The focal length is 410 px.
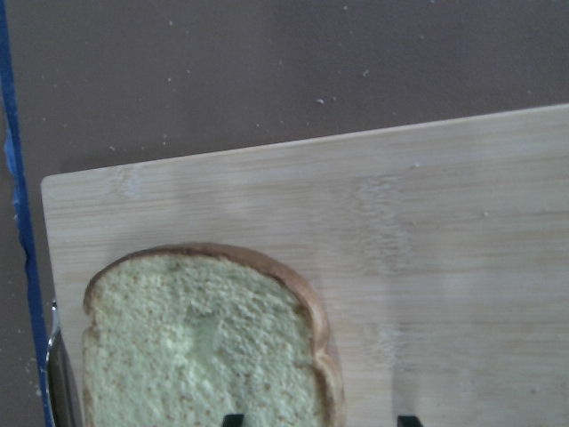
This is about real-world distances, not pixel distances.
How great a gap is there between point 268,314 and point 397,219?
62 mm

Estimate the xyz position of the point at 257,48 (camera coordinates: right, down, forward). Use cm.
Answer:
(-1.3, -7.3, 18.4)

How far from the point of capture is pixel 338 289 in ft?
0.550

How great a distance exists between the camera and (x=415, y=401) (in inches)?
6.40

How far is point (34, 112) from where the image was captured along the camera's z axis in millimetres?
224

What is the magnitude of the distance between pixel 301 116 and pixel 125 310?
11.5 cm

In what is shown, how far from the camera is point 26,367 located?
241 millimetres

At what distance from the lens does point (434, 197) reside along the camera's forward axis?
0.505 ft

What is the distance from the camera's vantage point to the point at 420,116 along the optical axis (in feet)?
0.545

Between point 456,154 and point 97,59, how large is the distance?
17.8 centimetres

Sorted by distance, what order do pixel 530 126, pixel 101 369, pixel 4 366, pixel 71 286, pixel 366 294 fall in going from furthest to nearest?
pixel 4 366 > pixel 71 286 > pixel 101 369 > pixel 366 294 > pixel 530 126

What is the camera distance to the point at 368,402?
16.8 cm

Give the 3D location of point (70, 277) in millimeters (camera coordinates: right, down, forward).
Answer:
(-108, 33, 207)

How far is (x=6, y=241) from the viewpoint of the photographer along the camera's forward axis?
23.7cm

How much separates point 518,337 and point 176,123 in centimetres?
17.1

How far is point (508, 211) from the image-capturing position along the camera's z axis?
0.147 m

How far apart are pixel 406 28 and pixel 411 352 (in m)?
0.129

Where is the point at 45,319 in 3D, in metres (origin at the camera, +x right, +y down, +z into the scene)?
(-0.136, 0.061, 0.232)

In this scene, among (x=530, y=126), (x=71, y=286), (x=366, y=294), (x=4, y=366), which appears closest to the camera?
(x=530, y=126)

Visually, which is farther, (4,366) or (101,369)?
(4,366)

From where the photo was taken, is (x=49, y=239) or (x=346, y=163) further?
(x=49, y=239)

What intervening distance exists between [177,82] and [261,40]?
46 mm

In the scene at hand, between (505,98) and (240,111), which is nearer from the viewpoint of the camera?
(505,98)
